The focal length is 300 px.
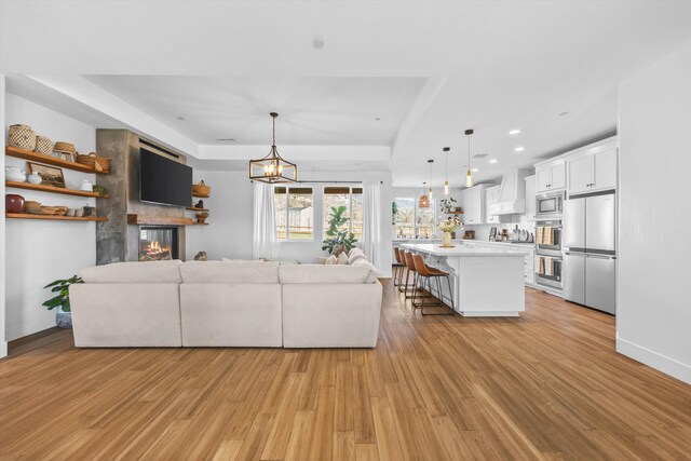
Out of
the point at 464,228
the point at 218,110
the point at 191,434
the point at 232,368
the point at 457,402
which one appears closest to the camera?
the point at 191,434

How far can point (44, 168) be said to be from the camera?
3393 mm

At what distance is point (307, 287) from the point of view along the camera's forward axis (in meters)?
2.87

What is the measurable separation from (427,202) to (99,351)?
547 cm

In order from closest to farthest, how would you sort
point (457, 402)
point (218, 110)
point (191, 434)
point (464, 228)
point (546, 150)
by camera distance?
point (191, 434), point (457, 402), point (218, 110), point (546, 150), point (464, 228)

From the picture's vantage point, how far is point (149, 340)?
2.90 meters

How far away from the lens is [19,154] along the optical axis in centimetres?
301

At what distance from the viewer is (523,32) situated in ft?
6.70

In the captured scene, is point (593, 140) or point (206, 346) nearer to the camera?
point (206, 346)

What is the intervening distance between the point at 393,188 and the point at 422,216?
1.35m

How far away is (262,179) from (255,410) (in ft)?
11.8

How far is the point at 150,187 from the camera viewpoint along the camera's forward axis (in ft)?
14.4

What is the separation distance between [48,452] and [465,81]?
380 centimetres

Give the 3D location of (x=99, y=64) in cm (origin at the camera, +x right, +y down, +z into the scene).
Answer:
(-205, -139, 250)

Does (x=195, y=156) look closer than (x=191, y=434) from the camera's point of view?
No

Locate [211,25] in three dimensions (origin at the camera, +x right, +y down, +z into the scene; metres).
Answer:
(-0.91, -1.38, 2.02)

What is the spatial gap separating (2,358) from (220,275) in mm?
1979

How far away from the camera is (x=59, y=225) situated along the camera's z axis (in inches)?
143

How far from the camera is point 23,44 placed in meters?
2.27

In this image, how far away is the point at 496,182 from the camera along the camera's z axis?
324 inches

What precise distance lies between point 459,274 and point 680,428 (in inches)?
91.3

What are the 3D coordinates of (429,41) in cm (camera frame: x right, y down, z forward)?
(60, -135, 214)

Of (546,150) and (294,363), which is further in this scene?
(546,150)
